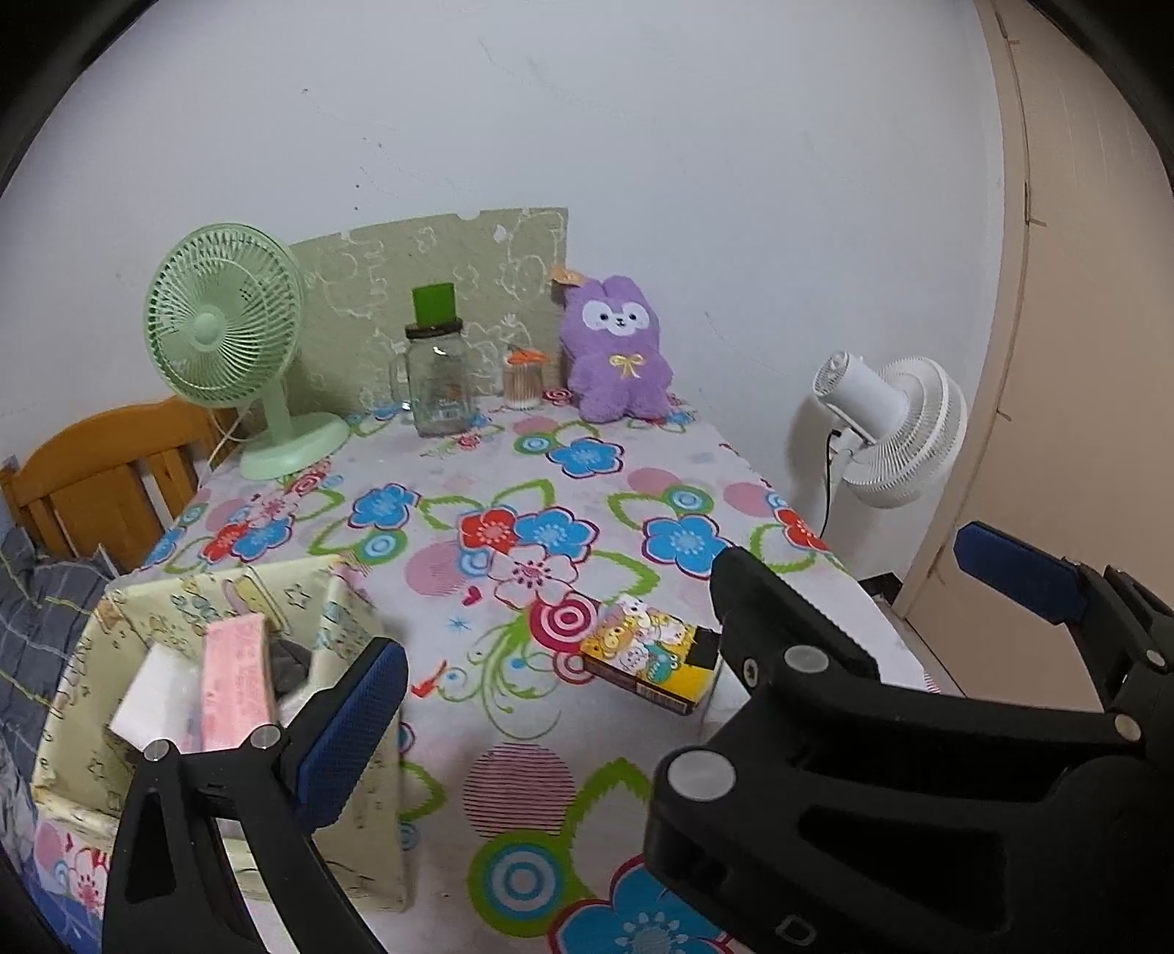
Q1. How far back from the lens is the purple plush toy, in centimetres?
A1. 55.0 cm

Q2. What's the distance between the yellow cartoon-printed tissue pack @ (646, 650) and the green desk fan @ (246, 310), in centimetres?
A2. 48.8 cm

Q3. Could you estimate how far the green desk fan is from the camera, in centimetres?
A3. 32.9 cm

